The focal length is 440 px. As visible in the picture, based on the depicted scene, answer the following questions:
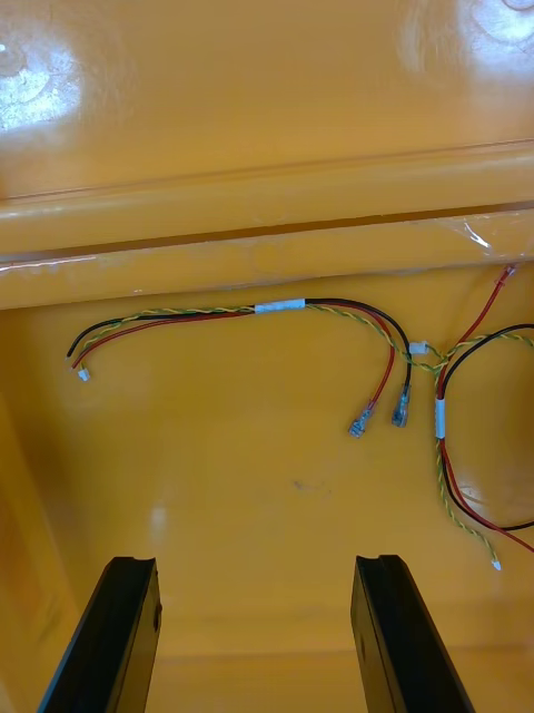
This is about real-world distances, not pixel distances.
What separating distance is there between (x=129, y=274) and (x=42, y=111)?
102 millimetres

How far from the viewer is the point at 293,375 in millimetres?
226

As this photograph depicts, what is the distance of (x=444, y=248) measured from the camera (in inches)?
5.46

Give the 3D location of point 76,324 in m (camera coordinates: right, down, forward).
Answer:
(-0.091, -0.016, 0.219)

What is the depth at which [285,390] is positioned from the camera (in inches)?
9.00

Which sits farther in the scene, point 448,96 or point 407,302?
point 407,302

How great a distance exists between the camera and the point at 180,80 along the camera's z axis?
0.180m

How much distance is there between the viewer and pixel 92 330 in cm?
22.0

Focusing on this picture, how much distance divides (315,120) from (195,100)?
0.168 ft

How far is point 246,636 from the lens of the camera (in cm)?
29.5

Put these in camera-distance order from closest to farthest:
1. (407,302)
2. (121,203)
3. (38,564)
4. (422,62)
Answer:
1. (121,203)
2. (422,62)
3. (407,302)
4. (38,564)

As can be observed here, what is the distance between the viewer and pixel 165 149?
190mm

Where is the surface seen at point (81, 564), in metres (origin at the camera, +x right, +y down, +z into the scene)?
(-0.112, 0.132, 0.276)

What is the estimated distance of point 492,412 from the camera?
230 millimetres

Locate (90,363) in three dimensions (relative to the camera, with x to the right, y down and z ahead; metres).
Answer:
(-0.086, 0.004, 0.226)

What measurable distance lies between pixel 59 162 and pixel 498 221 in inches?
7.01

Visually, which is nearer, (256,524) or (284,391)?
(284,391)

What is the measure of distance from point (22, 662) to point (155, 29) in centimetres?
31.7

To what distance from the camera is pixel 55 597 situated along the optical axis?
10.68 inches

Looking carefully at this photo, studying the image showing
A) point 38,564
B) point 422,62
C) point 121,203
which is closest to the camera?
point 121,203

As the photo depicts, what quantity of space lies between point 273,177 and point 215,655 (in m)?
0.314

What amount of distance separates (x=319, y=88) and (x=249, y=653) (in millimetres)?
339

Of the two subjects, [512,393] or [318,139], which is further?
[512,393]
